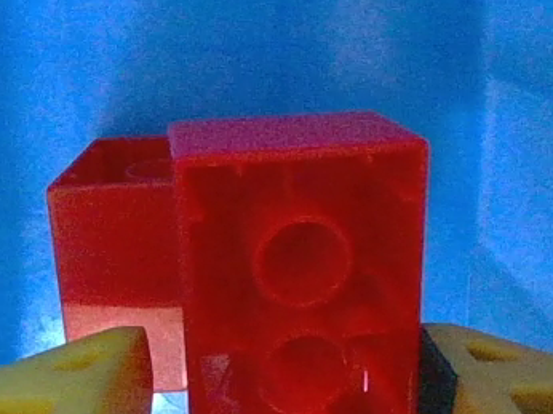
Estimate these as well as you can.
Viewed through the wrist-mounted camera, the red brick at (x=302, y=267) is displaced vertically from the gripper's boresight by 21 mm up.
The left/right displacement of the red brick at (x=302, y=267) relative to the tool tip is 3 mm right.
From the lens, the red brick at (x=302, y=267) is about 80 mm away.
